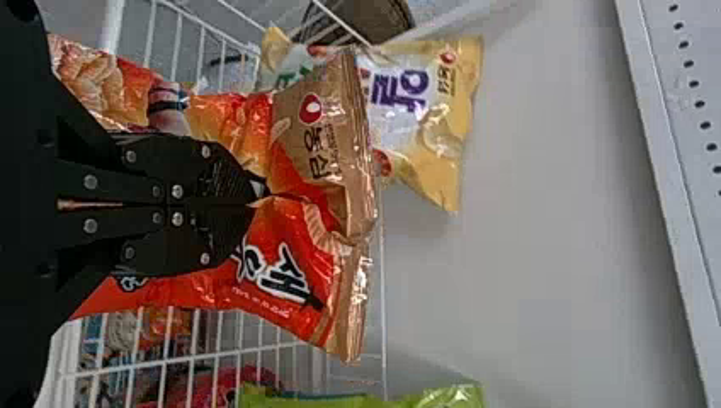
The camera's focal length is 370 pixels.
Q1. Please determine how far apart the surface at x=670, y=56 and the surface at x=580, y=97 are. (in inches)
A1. The surface at x=670, y=56 and the surface at x=580, y=97 are 2.5 in apart.

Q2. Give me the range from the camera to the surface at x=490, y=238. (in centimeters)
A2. In this image, the depth of the surface at x=490, y=238 is roughly 34.6 cm.

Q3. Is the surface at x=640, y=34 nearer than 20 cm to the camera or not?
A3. Nope

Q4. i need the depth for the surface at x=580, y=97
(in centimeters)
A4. The distance from the camera to the surface at x=580, y=97 is 32.0 cm.

